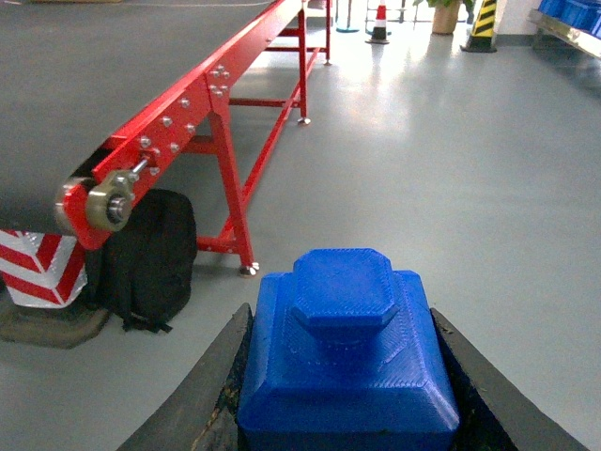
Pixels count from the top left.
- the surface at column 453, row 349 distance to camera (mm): 77
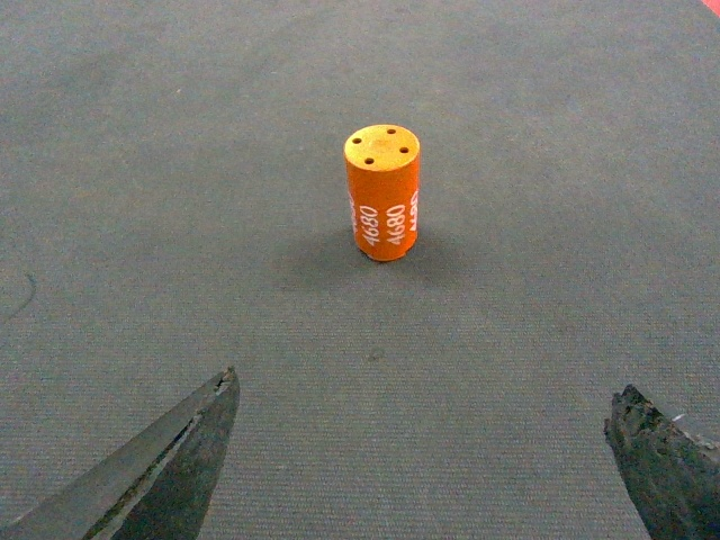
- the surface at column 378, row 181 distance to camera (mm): 248
